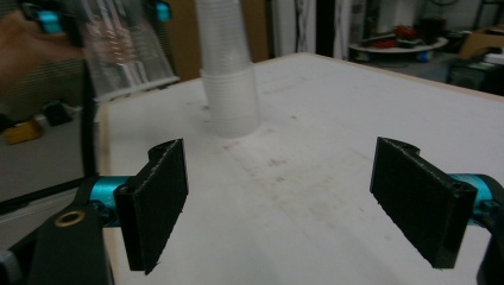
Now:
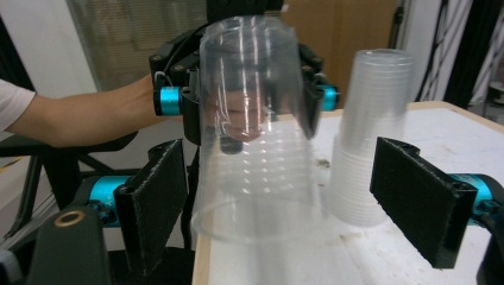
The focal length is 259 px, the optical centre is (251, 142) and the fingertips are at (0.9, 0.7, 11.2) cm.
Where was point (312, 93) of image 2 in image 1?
[149, 5]
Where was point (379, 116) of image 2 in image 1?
[224, 36]
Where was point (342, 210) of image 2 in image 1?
[220, 128]
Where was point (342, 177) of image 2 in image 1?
[214, 98]
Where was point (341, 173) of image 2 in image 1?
[212, 96]
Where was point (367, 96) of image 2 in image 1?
[211, 20]
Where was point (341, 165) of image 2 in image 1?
[210, 88]
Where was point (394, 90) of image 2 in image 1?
[228, 13]
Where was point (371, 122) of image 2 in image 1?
[219, 41]
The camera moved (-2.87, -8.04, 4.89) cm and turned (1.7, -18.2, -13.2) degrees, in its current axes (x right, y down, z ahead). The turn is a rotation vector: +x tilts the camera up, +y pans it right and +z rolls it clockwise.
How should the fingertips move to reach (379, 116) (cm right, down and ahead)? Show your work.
Match in image 1: (224, 36)
Lens distortion: small
With the camera's turn undone = (224, 36) rotated by (-1.7, 18.2, 13.2) degrees = (331, 48)
Parallax in y = 48 - 116 = -68 px
Pixels from centre = 48 - 142 = -94 px
Depth = (focal length * move down - pixels from centre * move ahead) / parallax = (259 * (-8.04) - (-94) * 4.89) / (-68) = (-2082.36 - (-459.66)) / (-68) = -1622.7 / (-68) = 23.9 cm
Right of the camera = (x - centre x) * depth / focal length = (379 - 251) * 23.9 / 259 = 11.8 cm
Down from the camera = (y - centre y) * depth / focal length = (116 - 142) * 23.9 / 259 = -2.4 cm
Offset = (right, down, depth) - fingertips = (11.8, -2.4, 23.9) - (0.9, 0.7, 11.2) = (10.9, -3.1, 12.7) cm
Is that point where the fingertips would close? no
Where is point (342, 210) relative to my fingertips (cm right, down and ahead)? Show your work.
Match in image 1: (220, 128)
Lens distortion: small
With the camera's turn undone = (220, 128) rotated by (-1.7, 18.2, 13.2) degrees = (306, 138)
Parallax in y = 138 - 210 = -72 px
Pixels from centre = 138 - 142 = -4 px
Depth = (focal length * move down - pixels from centre * move ahead) / parallax = (259 * (-8.04) - (-4) * 4.89) / (-72) = (-2082.36 - (-19.56)) / (-72) = -2062.8 / (-72) = 28.7 cm
Right of the camera = (x - centre x) * depth / focal length = (342 - 251) * 28.7 / 259 = 10.1 cm
Down from the camera = (y - centre y) * depth / focal length = (210 - 142) * 28.7 / 259 = 7.5 cm
Offset = (right, down, depth) - fingertips = (10.1, 7.5, 28.7) - (0.9, 0.7, 11.2) = (9.2, 6.8, 17.5) cm
Is that point where the fingertips would close? no
